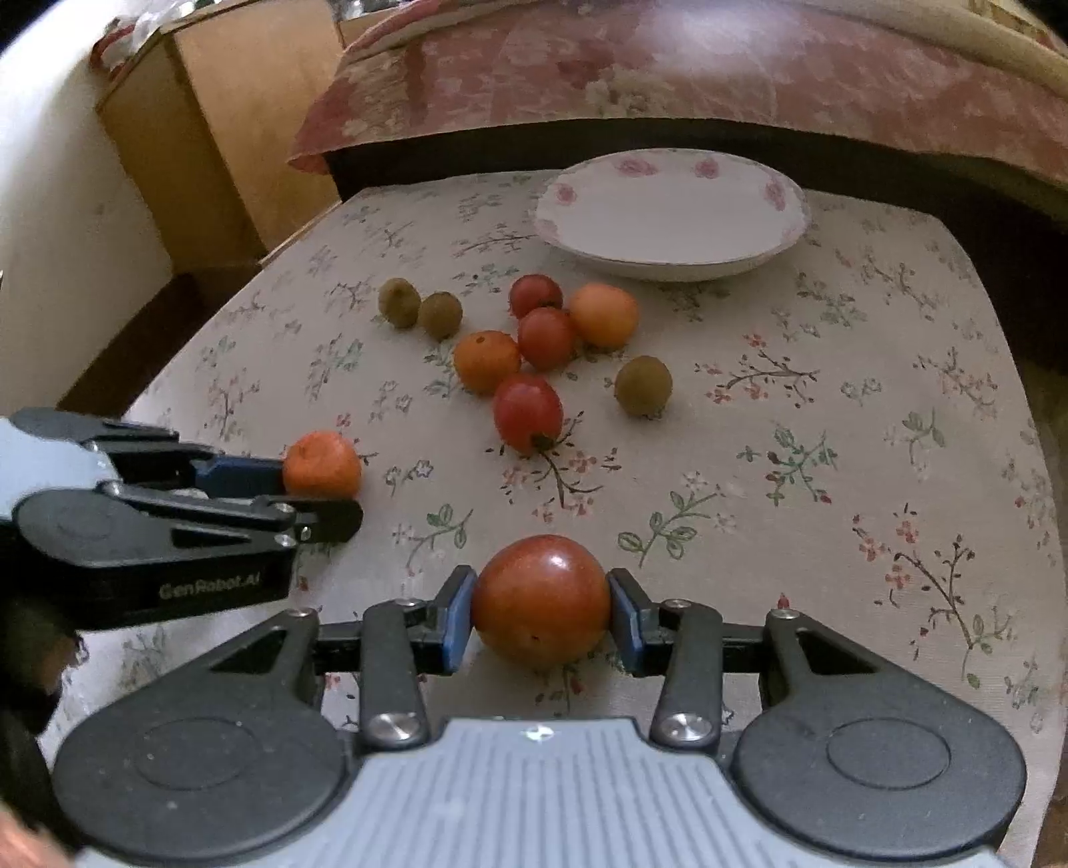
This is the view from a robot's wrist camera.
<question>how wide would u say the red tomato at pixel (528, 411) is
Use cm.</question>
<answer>It's about 3 cm across.</answer>
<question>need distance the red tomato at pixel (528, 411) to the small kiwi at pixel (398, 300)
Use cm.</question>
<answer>~13 cm</answer>
